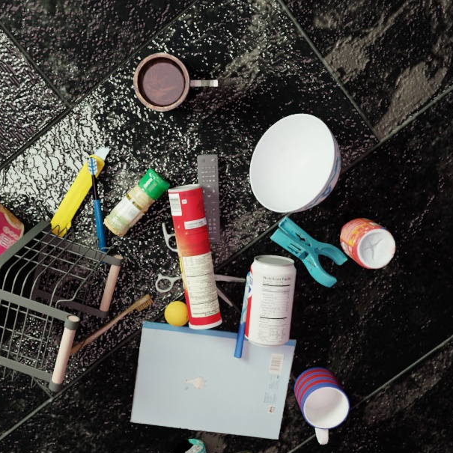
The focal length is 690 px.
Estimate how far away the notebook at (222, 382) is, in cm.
113.4
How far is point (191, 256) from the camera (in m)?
1.019
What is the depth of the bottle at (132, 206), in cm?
104.0
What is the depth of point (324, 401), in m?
1.077
